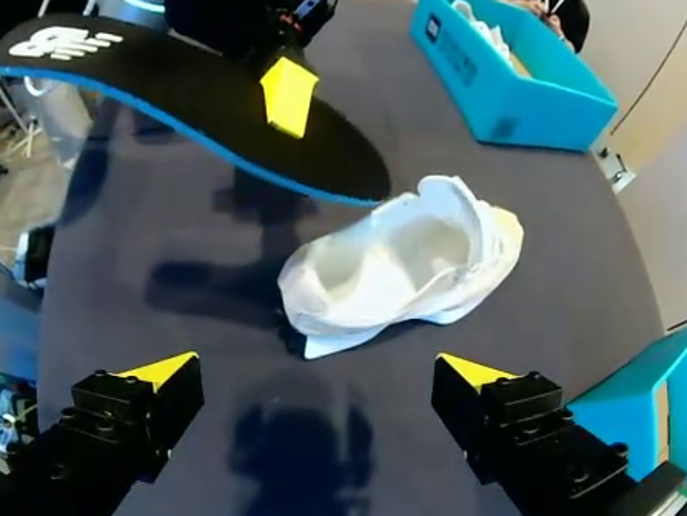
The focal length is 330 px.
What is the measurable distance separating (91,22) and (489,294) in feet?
1.428

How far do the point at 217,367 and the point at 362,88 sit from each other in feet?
1.527

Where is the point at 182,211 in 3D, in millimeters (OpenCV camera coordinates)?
(-195, -55, 357)

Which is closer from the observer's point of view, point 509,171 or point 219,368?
point 219,368

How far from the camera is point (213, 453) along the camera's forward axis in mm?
255

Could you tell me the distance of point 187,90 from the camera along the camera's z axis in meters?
0.115

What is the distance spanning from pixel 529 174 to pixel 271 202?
15.94 inches

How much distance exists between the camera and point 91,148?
380mm

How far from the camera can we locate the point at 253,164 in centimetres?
12.5

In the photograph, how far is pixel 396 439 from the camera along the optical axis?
28.4cm

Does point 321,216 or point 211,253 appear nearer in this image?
point 211,253

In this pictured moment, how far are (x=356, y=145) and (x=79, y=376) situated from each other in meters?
0.373

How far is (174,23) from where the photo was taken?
160mm

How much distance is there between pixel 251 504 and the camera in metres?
0.239

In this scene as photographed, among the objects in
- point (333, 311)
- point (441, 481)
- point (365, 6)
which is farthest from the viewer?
point (365, 6)

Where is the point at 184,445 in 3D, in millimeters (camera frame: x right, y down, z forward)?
(-152, 189, 253)

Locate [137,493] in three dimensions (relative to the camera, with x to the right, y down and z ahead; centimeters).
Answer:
(-20.4, 25.0, 21.7)

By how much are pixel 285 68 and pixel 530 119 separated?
446 mm

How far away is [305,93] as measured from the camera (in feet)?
0.513

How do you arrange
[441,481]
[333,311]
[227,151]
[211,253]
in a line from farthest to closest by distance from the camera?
[211,253]
[441,481]
[333,311]
[227,151]

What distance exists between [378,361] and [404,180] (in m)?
0.231

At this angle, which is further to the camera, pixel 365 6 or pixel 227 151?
pixel 365 6

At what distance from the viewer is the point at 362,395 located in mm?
300
